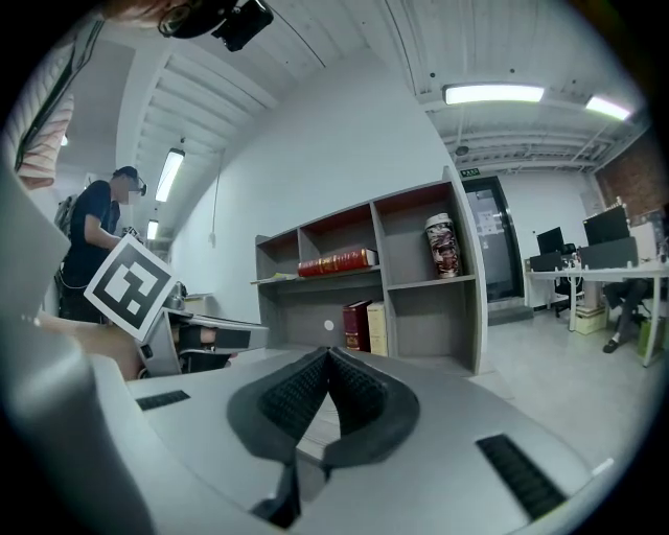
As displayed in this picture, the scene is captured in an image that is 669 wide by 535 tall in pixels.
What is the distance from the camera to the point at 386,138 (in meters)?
0.577

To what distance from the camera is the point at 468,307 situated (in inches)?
15.14

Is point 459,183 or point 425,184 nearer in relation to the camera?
point 425,184

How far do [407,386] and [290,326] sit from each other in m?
0.824

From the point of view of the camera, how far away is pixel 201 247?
61.73 inches

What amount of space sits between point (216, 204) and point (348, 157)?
150.2cm

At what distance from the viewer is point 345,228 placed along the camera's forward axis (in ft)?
2.110

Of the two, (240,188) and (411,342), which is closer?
(411,342)

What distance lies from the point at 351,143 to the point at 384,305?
76.9 centimetres

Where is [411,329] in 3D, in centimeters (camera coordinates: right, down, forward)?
(28.0, 21.7, 50.9)

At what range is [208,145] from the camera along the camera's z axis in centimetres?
138.6

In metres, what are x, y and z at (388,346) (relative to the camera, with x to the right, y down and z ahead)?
(0.162, 0.226, 0.419)

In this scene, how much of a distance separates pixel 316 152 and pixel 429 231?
74.9 centimetres

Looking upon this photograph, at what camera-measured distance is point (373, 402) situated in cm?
6.2

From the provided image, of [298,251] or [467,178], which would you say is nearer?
[298,251]

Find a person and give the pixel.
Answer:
(99, 240)

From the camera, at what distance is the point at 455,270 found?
1.270 ft

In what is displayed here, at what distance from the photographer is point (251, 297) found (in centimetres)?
100.4
